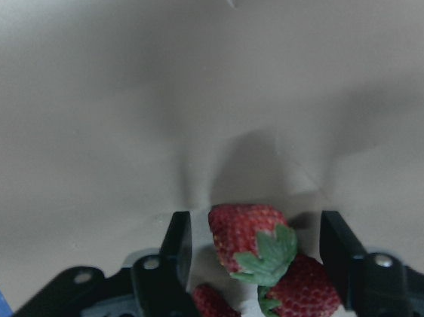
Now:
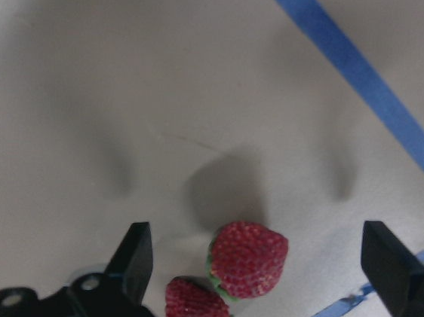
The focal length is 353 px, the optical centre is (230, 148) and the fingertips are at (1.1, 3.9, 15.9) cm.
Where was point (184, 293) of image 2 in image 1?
[210, 300]
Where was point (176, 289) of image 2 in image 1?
[203, 295]
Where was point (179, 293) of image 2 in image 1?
[206, 299]
